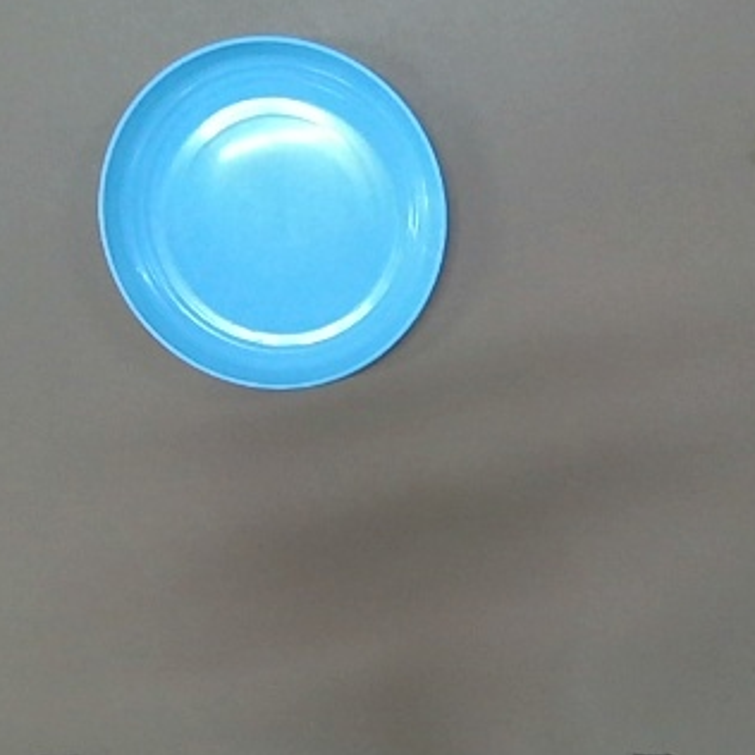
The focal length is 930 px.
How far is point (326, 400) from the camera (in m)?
0.58
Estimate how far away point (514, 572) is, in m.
0.61
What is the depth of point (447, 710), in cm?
64.3
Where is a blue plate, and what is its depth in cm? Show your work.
Location: (271, 199)
Endpoints: (273, 39), (273, 388)
Apparent size = 388 − 39 = 349 px
True size ≈ 19.6 cm
Depth = focal length × true size ÷ apparent size = 930 × 19.6 ÷ 349 = 52.2 cm
